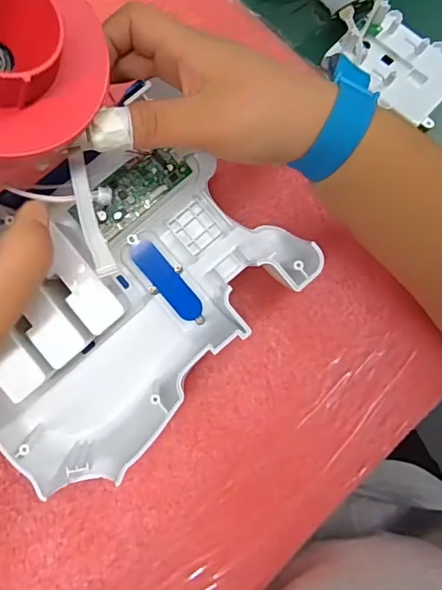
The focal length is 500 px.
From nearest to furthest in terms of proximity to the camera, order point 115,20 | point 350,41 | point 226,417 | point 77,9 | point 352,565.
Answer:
1. point 77,9
2. point 115,20
3. point 352,565
4. point 226,417
5. point 350,41

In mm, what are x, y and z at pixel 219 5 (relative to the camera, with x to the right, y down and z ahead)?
(0, -208, 335)

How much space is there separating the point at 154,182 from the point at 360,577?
8.65 inches

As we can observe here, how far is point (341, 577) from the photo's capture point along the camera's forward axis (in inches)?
10.42

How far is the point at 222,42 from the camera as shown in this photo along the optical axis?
215mm

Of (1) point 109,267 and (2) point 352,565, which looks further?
(2) point 352,565

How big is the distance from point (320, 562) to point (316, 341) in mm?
109

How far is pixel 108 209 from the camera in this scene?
28.5 centimetres

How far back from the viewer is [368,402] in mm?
306

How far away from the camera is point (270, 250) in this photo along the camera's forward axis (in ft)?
0.96

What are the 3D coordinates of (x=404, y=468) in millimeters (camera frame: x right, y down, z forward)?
(154, 143, 476)

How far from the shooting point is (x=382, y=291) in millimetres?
316

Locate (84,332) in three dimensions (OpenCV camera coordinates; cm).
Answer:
(-6.5, 1.7, 23.7)

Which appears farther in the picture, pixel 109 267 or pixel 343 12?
pixel 343 12

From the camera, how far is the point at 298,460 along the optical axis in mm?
298

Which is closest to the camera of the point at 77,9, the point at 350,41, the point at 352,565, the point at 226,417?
the point at 77,9

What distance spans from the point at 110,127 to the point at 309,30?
237mm

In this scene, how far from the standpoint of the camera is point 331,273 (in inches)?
12.42

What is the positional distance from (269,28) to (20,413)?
301 millimetres

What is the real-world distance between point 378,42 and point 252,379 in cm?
24.9

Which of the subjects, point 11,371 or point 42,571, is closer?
point 11,371

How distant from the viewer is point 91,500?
28.7cm

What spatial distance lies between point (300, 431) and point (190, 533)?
0.08m
